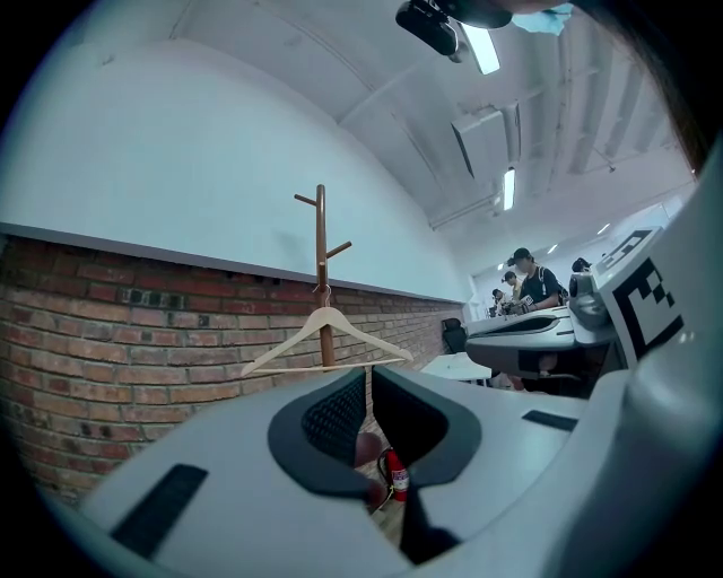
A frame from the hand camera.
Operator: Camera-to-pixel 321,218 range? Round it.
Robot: around 0.53 m
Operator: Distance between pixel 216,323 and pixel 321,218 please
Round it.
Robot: around 0.50 m
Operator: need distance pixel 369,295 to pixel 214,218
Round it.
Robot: around 0.93 m
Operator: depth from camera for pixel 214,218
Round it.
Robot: around 0.41 m
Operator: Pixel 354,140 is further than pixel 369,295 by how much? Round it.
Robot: around 0.38 m
